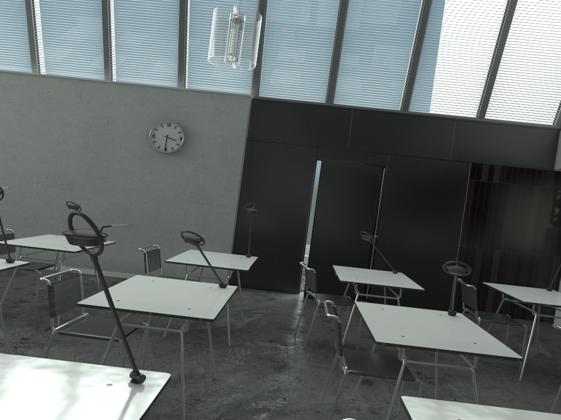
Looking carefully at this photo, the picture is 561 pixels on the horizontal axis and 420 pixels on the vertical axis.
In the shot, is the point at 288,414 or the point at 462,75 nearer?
the point at 288,414

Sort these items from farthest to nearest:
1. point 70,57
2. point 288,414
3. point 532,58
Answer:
point 70,57 > point 532,58 > point 288,414

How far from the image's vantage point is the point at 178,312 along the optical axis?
2.47 meters

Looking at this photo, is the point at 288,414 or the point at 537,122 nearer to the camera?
the point at 288,414

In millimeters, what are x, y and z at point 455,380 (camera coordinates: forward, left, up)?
(3831, -1380, -1346)

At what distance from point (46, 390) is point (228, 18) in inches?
112

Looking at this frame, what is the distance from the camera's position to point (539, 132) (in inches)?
248

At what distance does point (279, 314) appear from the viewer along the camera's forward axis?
5.32 metres

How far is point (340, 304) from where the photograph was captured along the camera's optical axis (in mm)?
4252

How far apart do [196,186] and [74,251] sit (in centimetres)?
242

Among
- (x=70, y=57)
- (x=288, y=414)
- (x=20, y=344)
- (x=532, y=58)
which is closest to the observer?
(x=288, y=414)

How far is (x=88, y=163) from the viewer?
20.7ft

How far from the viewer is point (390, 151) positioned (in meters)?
6.37

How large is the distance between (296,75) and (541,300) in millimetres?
3939

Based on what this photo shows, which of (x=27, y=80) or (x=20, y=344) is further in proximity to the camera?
(x=27, y=80)

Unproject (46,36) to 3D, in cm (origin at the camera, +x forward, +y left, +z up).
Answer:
(640, 308, 229)

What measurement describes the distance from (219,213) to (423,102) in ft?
9.86

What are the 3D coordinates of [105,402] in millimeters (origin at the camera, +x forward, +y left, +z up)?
(1409, 508, -560)

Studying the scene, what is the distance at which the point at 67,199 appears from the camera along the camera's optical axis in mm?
6340

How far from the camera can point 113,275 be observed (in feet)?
20.9

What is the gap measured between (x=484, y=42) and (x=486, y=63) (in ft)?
0.85

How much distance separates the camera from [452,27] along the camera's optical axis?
5.97m

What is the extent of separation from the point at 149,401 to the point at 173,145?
5058 millimetres
